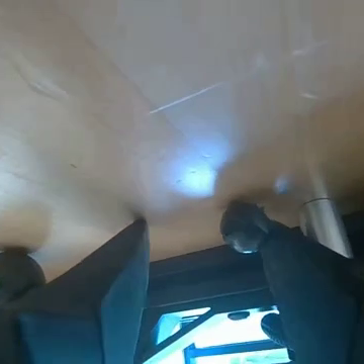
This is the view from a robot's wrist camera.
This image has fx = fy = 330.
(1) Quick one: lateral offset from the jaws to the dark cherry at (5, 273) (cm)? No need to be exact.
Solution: left: 7 cm
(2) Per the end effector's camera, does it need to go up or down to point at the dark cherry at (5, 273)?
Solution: down
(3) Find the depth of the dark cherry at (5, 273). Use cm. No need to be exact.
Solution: 11 cm
